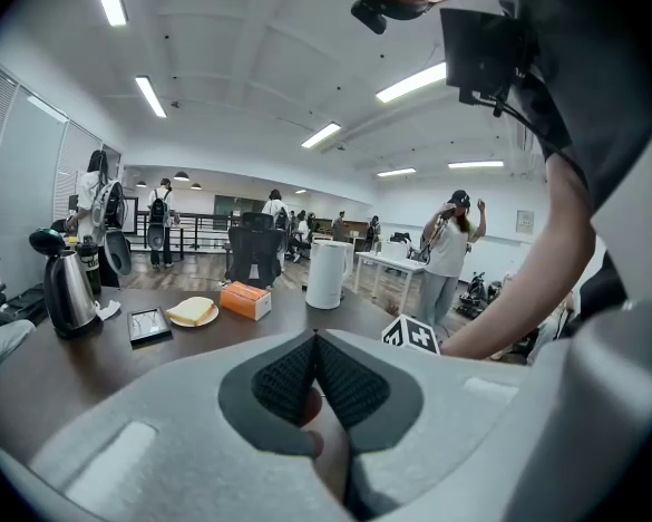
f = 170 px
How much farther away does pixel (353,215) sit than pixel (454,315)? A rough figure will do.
by 3.7 meters
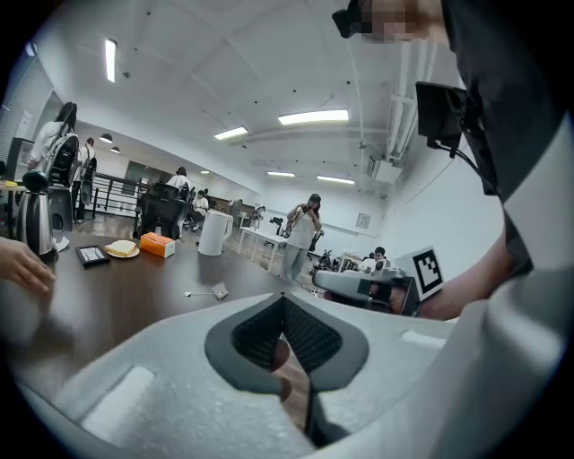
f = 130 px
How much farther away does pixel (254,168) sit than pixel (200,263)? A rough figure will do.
by 5.2 meters
